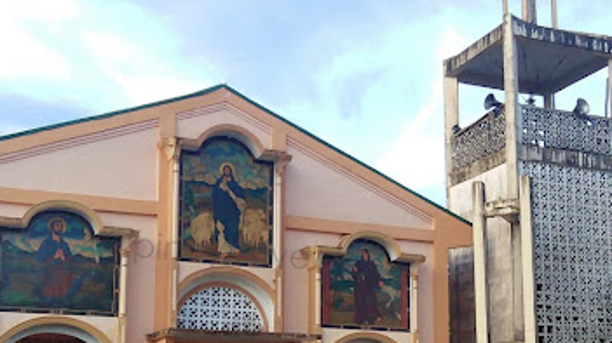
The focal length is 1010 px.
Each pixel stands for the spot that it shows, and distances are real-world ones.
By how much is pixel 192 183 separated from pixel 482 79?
965 cm

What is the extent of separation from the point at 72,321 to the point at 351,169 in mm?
6772

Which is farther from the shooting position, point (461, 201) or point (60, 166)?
point (461, 201)

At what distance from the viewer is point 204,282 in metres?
19.4

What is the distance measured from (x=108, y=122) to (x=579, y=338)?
10717 millimetres

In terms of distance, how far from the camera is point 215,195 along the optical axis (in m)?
19.6

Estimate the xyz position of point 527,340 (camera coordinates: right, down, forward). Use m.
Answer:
(4.57, 3.48, 20.64)

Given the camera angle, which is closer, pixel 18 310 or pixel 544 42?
pixel 18 310

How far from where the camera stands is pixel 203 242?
19355mm

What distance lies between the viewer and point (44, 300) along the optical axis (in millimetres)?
17875

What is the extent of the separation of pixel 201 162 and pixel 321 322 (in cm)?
396

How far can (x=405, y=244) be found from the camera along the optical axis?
2167 centimetres

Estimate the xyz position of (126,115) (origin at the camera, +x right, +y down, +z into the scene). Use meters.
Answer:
(-3.42, -1.06, 19.50)

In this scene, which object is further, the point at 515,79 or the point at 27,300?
the point at 515,79

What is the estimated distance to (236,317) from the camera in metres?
19.6

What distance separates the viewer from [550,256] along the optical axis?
21577 millimetres

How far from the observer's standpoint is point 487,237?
2264cm

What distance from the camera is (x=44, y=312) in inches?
701

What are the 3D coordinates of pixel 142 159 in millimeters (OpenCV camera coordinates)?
(-3137, -230, 19526)

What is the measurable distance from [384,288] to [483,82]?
7.63 meters

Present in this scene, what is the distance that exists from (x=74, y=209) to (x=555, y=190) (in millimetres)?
10428
